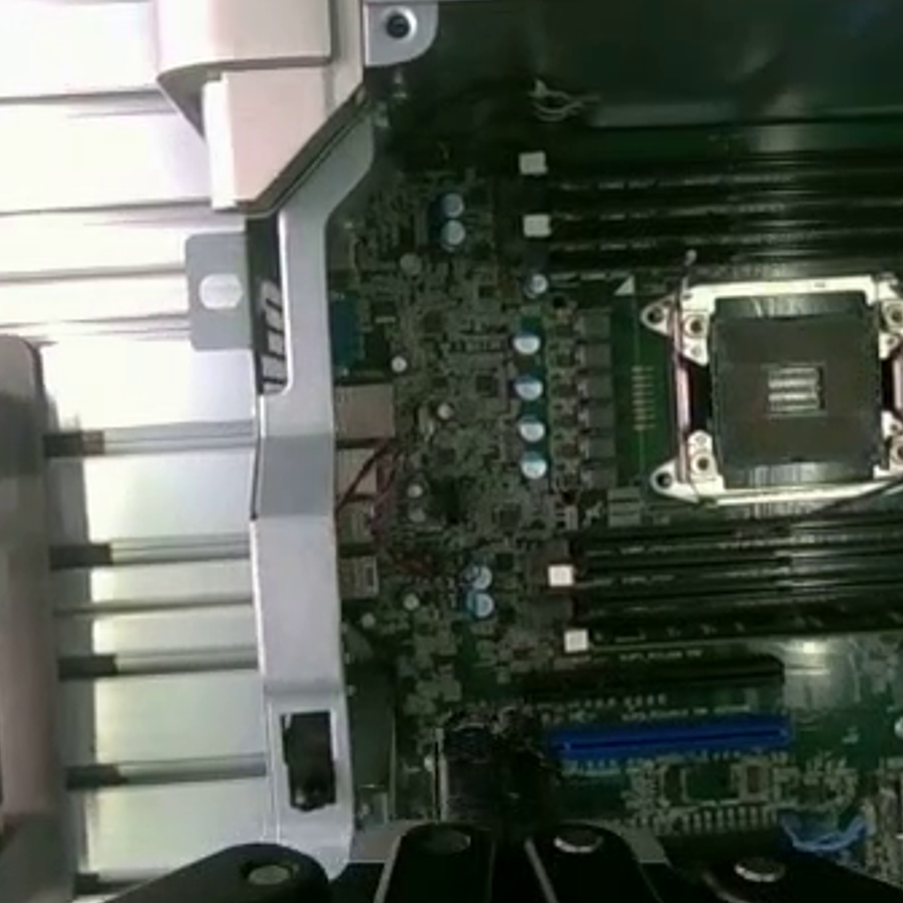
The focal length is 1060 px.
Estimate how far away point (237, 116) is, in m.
0.211
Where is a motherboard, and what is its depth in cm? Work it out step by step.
Location: (761, 455)
Edge pixels: (760, 138), (760, 831)
Size in the image = 831 - 138 = 693 px
Actual size ≈ 24.0 cm
Depth = focal length * actual size / size in the image = 1060 * 24.0 / 693 = 36.7 cm
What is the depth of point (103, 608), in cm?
37.7
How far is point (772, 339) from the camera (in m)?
0.360
